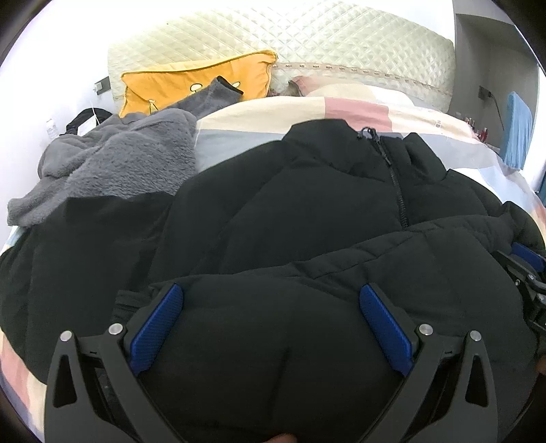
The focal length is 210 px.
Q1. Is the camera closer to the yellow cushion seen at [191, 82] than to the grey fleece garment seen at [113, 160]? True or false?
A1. False.

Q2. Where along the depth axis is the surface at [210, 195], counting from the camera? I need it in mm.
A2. 172 mm.

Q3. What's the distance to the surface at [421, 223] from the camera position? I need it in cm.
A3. 13.3 cm.

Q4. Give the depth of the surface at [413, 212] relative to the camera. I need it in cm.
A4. 15.4 cm.

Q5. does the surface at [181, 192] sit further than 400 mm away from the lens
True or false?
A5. False.

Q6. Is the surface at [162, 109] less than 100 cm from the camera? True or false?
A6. True.

